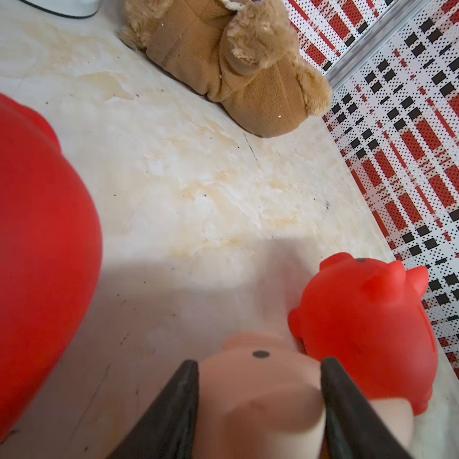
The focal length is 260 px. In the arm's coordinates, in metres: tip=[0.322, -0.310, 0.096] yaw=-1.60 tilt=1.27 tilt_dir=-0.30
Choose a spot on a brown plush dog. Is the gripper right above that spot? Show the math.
Brown plush dog: pixel (224, 45)
Going straight down, the gripper lands at: (156, 403)
Offset right in the picture: about -0.040 m, after correcting for the viewing angle (in raw pixels, the point is right of the landing spot)
Offset up in the picture: about 0.249 m
Picture right, in the arm's axes = (cos(yaw), sin(yaw)) = (cos(-1.60), sin(-1.60)) = (-0.029, -1.000)
Picture up, in the arm's axes = (-sin(yaw), cos(yaw)) = (1.000, -0.029)
Move = offset right * picture right + offset up * picture up = -0.040 * (-0.029, -1.000) + 0.249 * (1.000, -0.029) = (0.250, 0.033) m
New position = tip + move = (0.322, -0.310) + (0.250, 0.033) = (0.572, -0.277) m
Length of the move = sqrt(0.250^2 + 0.033^2) = 0.252 m
Lined up (within 0.02 m)? 0.252 >= 0.02, so no
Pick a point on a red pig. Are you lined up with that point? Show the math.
Red pig: pixel (359, 319)
Going straight down, the gripper lands at: (156, 403)
Offset right in the picture: about 0.112 m
Offset up in the picture: about 0.051 m
Picture right, in the arm's axes = (cos(yaw), sin(yaw)) = (cos(-1.60), sin(-1.60)) = (-0.029, -1.000)
Picture up, in the arm's axes = (-sin(yaw), cos(yaw)) = (1.000, -0.029)
Move = offset right * picture right + offset up * picture up = 0.112 * (-0.029, -1.000) + 0.051 * (1.000, -0.029) = (0.048, -0.113) m
New position = tip + move = (0.322, -0.310) + (0.048, -0.113) = (0.370, -0.423) m
Length of the move = sqrt(0.048^2 + (-0.113)^2) = 0.123 m
Lined up (within 0.02 m)? 0.123 >= 0.02, so no
